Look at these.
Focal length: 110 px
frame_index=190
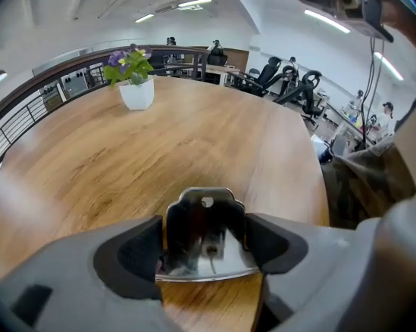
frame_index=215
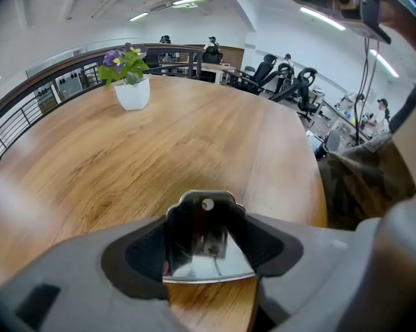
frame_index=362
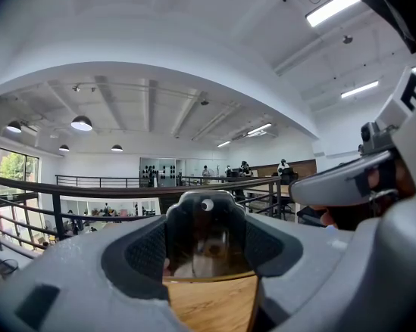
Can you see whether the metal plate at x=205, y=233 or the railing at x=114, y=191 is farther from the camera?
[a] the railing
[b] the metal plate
a
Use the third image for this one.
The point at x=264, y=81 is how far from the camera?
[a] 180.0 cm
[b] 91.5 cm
a
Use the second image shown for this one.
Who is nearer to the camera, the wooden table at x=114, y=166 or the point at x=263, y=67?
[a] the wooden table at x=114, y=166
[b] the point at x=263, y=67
a
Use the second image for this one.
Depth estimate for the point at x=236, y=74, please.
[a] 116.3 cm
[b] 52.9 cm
a
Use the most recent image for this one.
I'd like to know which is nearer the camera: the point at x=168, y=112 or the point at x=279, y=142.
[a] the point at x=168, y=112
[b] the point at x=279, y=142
a
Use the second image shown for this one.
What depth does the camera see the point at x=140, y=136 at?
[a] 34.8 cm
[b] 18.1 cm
b
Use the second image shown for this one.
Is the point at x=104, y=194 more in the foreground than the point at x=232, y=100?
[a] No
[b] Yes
b
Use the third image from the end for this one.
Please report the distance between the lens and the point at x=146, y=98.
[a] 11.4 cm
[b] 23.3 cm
b
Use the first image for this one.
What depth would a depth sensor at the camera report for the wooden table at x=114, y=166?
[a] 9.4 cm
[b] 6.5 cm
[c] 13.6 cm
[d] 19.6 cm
c
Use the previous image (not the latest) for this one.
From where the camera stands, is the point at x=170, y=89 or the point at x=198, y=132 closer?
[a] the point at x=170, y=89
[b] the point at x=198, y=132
b
